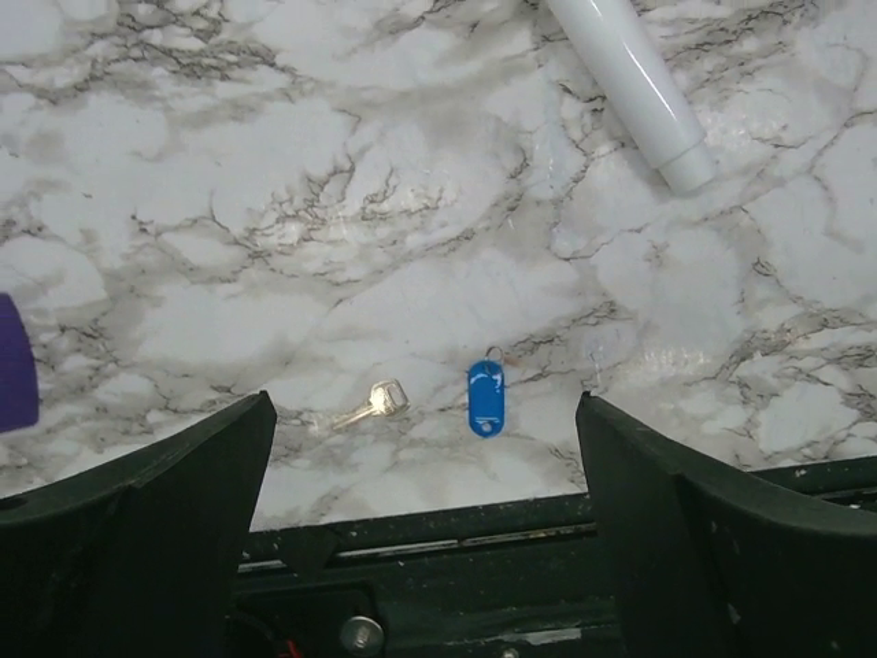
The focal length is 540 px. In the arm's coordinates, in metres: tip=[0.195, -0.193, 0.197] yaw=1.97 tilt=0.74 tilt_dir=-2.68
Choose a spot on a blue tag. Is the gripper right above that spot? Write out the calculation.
Blue tag: at (484, 396)
Spot straight below the gripper: (449, 324)
Gap right in the picture ≈ 0.022 m
Gap up in the picture ≈ -0.044 m
Picture right, in the arm's axes = (cos(yaw), sin(yaw)) = (cos(1.97), sin(1.97)) = (-0.389, 0.921)
Picture up, in the arm's axes = (-sin(yaw), cos(yaw)) = (-0.921, -0.389)
Move = gap right · picture right + gap up · picture up = 0.022 · (-0.389, 0.921) + (-0.044) · (-0.921, -0.389) = (0.032, 0.037) m
New position = tip + move = (0.195, -0.193) + (0.032, 0.037) = (0.227, -0.156) m
Length of the move = √(0.032² + 0.037²) = 0.049 m
Lined up (within 0.02 m)? 0.049 ≥ 0.02, so no
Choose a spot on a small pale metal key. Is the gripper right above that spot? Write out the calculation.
Small pale metal key: at (380, 403)
Spot straight below the gripper: (449, 324)
Gap right in the picture ≈ -0.044 m
Gap up in the picture ≈ -0.051 m
Picture right, in the arm's axes = (cos(yaw), sin(yaw)) = (cos(1.97), sin(1.97)) = (-0.389, 0.921)
Picture up, in the arm's axes = (-sin(yaw), cos(yaw)) = (-0.921, -0.389)
Move = gap right · picture right + gap up · picture up = -0.044 · (-0.389, 0.921) + (-0.051) · (-0.921, -0.389) = (0.064, -0.021) m
New position = tip + move = (0.195, -0.193) + (0.064, -0.021) = (0.259, -0.214) m
Length of the move = √(0.064² + (-0.021)²) = 0.067 m
Lined up (within 0.02 m)? 0.067 ≥ 0.02, so no
